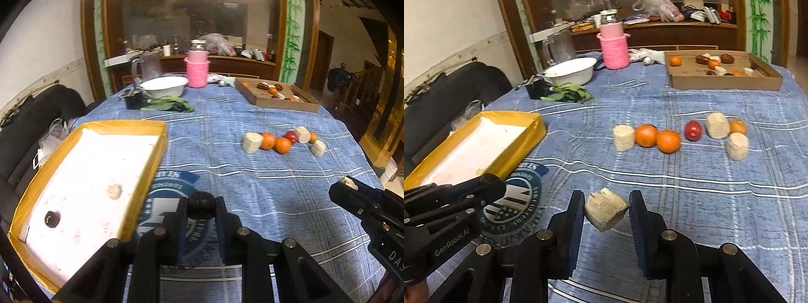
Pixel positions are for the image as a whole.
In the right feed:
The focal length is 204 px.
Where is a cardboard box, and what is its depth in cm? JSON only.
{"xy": [725, 83], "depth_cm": 38.4}
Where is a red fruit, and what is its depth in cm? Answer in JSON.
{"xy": [692, 131], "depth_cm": 27.7}
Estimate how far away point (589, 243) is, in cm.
19.5
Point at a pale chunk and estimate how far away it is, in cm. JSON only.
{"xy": [606, 210], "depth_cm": 10.7}
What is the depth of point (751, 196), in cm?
19.0
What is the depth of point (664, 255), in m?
0.07
